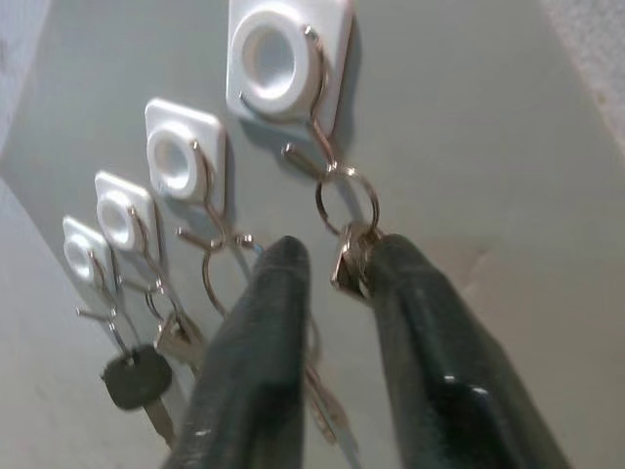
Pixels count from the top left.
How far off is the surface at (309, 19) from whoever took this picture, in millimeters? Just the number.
114
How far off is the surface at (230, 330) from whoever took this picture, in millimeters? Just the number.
65
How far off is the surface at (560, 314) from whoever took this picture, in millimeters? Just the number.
113
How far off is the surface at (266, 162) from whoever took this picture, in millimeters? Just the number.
148
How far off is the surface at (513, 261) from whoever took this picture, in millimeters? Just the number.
115
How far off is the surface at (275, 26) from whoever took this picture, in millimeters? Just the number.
115
